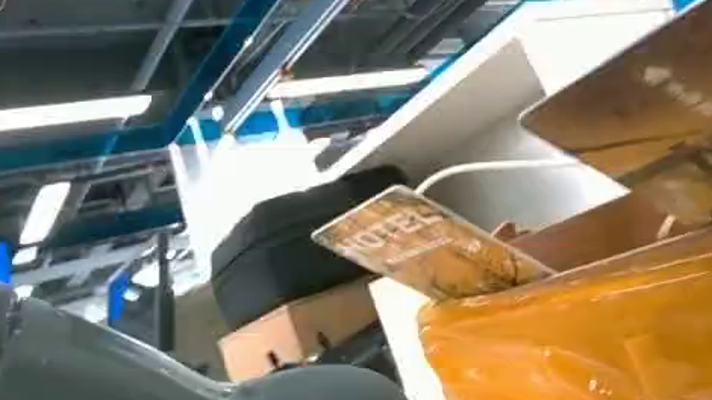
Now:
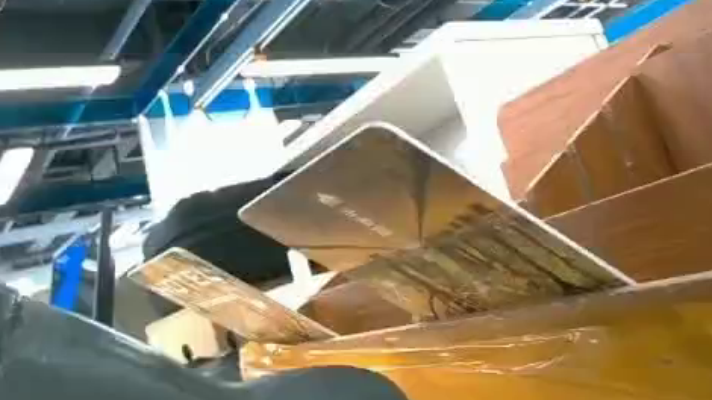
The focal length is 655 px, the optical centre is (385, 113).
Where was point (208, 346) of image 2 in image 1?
[292, 352]
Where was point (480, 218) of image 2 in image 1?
out of view
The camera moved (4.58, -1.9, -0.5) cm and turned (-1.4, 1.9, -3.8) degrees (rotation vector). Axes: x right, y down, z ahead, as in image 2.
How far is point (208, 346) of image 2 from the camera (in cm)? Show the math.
Same point in image 1: (292, 352)
Lens distortion: small
With the camera's turn undone = (292, 352) rotated by (1.4, -1.9, 3.8) degrees = (256, 328)
Parallax in x = 256 - 208 = 48 px
Pixels from centre = 256 - 385 = -129 px
Depth = (focal length * move right - pixels from centre * move ahead) / parallax = (655 * 4.58 - (-129) * (-0.5)) / 48 = (2999.9 - 64.5) / 48 = 2935.4 / 48 = 61.2 cm
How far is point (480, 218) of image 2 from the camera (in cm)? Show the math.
Same point in image 1: out of view, so can't triangulate
Depth ≈ 9.0 cm
